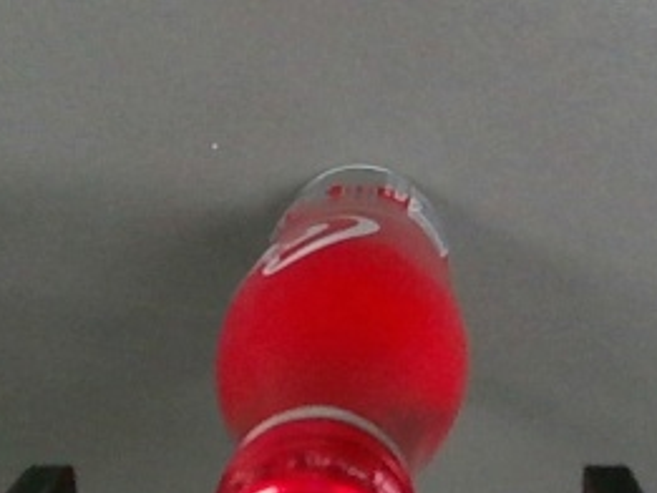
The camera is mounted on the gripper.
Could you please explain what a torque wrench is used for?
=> A torque wrench is used to tighten bolts or nuts to a set torque.
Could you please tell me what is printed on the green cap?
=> The cap is actually red, not green.
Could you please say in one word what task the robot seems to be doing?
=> Grasping
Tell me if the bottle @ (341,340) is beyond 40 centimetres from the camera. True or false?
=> False.
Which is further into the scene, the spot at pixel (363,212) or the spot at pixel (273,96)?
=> spot at pixel (273,96)
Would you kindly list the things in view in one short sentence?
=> There is a red bottle with white markings, a plain grey surface, and two dark gripper tips at the bottom corners.
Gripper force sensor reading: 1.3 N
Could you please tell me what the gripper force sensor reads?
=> 1.3 N
